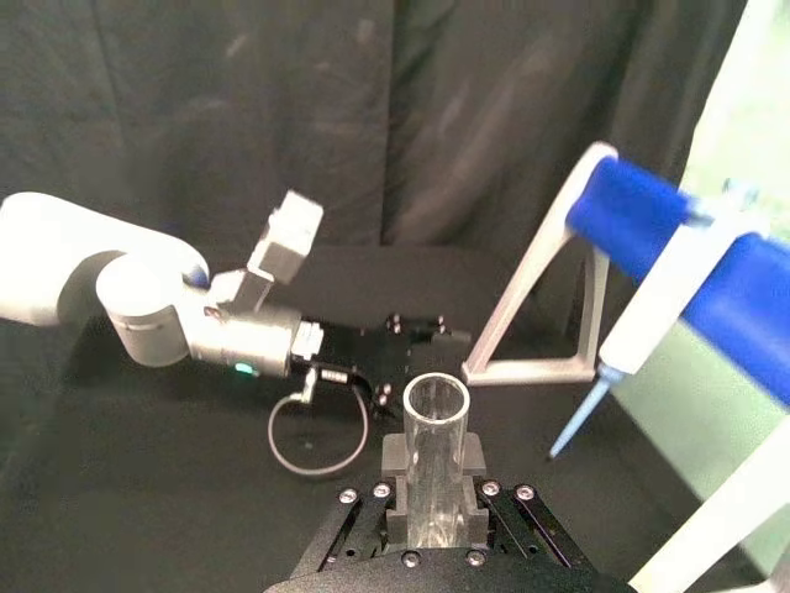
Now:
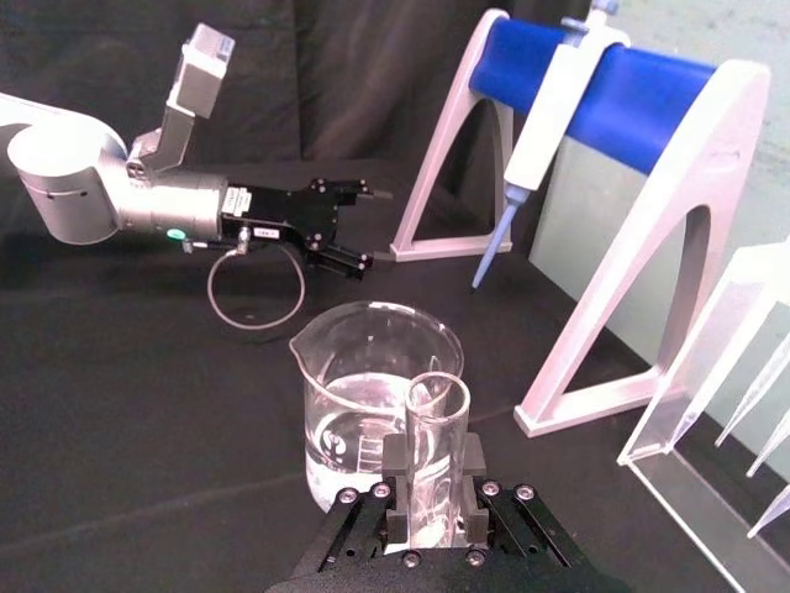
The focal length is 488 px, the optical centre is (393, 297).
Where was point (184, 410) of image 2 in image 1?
[229, 566]
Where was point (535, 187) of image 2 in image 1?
[636, 370]
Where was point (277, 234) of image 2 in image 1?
[345, 377]
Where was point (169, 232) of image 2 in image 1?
[237, 366]
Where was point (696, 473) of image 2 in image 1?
out of view
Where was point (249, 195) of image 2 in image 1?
[321, 333]
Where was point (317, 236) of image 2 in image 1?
[387, 388]
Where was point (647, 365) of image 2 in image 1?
[758, 566]
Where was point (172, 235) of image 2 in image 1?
[239, 368]
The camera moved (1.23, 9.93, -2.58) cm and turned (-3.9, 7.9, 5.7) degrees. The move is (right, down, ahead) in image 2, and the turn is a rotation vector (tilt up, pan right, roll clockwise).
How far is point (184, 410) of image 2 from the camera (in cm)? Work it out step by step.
Match in image 1: (229, 566)
Lens distortion: small
Without the rotation = (229, 566) rotated by (3.9, -7.9, -5.7) degrees = (185, 555)
Shift in y = 555 - 410 = 145 px
Pixels from centre = 555 - 297 = 258 px
Depth = (focal length × move down - pixels from centre × move ahead) / shift = (488 × 9.93 - 258 × (-2.58)) / 145 = (4845.84 - (-665.64)) / 145 = 5511.48 / 145 = 38.0 cm
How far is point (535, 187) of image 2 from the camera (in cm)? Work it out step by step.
Match in image 1: (636, 370)
Lens distortion: small
Without the rotation = (636, 370) rotated by (3.9, -7.9, -5.7) degrees = (560, 314)
Shift in y = 314 - 187 = 127 px
Pixels from centre = 314 - 297 = 17 px
Depth = (focal length × move down - pixels from centre × move ahead) / shift = (488 × 9.93 - 17 × (-2.58)) / 127 = (4845.84 - (-43.86)) / 127 = 4889.7 / 127 = 38.5 cm
